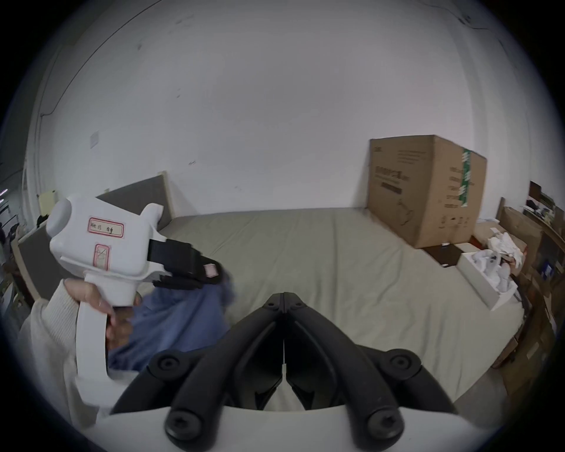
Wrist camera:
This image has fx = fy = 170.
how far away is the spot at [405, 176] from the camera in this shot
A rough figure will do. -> 65 cm
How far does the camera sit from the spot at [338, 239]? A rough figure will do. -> 72 cm
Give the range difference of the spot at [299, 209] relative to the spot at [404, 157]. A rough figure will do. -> 48 cm
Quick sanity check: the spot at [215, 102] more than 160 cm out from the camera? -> no
